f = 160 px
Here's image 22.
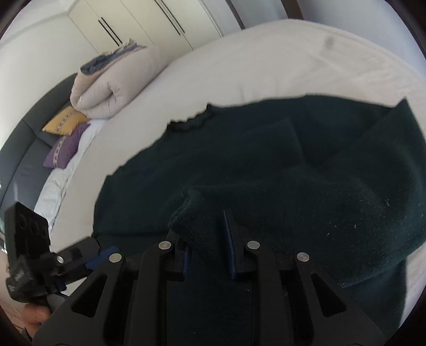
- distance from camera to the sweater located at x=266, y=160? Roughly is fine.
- About 17 centimetres.
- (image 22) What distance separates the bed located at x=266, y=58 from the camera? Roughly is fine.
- About 37 centimetres.
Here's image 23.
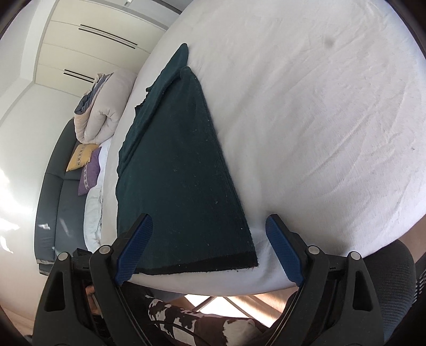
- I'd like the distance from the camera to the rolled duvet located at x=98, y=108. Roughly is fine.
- About 106 centimetres.
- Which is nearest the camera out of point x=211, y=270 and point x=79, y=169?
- Point x=211, y=270.
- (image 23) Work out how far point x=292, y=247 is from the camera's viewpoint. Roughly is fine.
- About 8 centimetres.
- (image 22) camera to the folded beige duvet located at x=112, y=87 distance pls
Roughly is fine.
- About 78 centimetres.
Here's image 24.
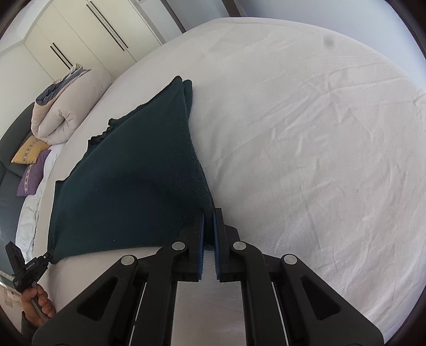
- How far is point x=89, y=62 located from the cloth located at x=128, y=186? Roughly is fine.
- About 235 centimetres.
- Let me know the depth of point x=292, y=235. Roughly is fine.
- About 10 centimetres.
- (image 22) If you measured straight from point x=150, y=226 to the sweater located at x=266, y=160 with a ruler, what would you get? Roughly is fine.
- About 17 centimetres.
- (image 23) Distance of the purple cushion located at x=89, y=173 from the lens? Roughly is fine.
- About 122 centimetres.
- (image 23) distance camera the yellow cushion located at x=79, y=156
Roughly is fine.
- About 128 centimetres.
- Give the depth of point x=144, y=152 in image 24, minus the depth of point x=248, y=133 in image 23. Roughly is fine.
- 4 centimetres.
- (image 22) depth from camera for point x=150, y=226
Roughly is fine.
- About 21 centimetres.
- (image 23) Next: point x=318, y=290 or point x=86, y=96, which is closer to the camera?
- Point x=318, y=290.
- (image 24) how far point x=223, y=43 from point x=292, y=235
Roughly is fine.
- About 49 centimetres.
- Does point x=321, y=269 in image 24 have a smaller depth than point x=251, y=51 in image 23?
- Yes.
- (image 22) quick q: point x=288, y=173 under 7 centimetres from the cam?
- No.
